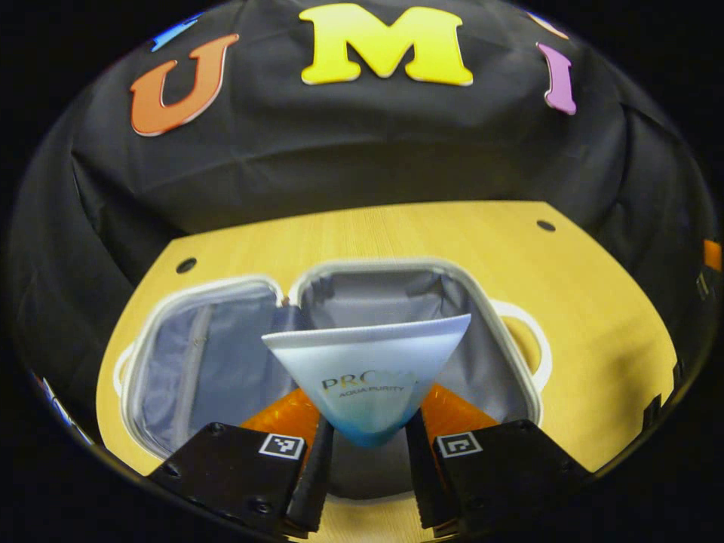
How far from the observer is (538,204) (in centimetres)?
51.6

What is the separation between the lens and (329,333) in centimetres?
7.3

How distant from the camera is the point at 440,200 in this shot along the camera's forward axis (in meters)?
0.497

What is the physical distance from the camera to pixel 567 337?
227mm

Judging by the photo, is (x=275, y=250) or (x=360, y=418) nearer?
(x=360, y=418)

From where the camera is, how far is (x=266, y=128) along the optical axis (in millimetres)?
350

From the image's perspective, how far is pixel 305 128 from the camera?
1.188 ft

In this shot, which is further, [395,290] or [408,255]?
[408,255]

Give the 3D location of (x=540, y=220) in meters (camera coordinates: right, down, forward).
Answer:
(0.433, -0.144, 0.453)

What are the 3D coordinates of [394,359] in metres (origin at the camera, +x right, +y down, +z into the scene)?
(0.011, 0.034, 0.075)

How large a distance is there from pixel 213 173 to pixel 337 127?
10.85 inches

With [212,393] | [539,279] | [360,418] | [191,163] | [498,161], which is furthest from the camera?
[498,161]

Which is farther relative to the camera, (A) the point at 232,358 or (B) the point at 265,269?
(B) the point at 265,269

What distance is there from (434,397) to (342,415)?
5.0 centimetres

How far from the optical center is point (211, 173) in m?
0.390

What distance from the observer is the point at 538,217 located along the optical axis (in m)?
0.464

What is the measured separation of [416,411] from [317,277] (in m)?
0.208

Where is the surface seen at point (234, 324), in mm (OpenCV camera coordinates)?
(-152, 71, 250)

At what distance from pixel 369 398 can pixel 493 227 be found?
47.4 cm

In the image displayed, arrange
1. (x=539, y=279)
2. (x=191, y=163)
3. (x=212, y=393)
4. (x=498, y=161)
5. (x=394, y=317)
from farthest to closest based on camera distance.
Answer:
(x=498, y=161)
(x=191, y=163)
(x=539, y=279)
(x=394, y=317)
(x=212, y=393)

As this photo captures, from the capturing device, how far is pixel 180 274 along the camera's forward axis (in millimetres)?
377

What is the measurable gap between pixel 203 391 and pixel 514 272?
47.1cm

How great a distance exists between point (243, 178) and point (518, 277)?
552 millimetres
